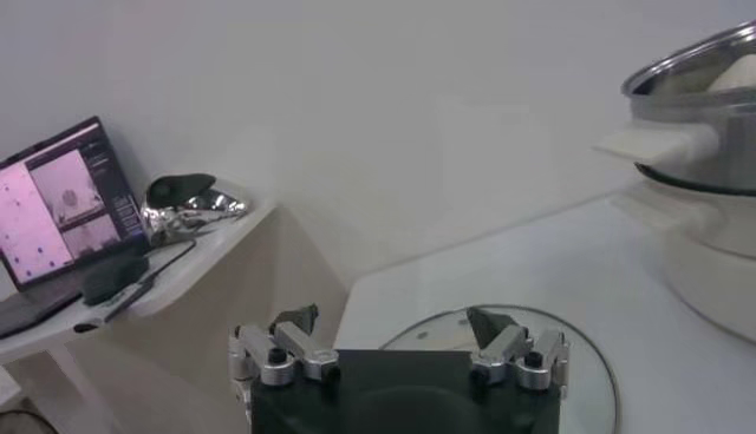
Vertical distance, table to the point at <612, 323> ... 0.0 inches
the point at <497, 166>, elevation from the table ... 4.5 inches
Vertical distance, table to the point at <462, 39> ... 12.8 inches
